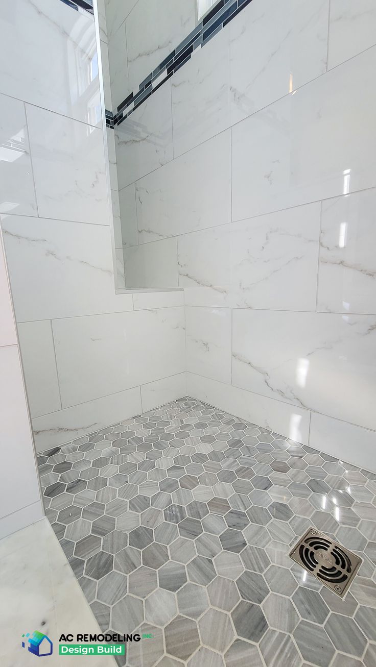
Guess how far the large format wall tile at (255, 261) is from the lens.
Approximately 1149 millimeters.

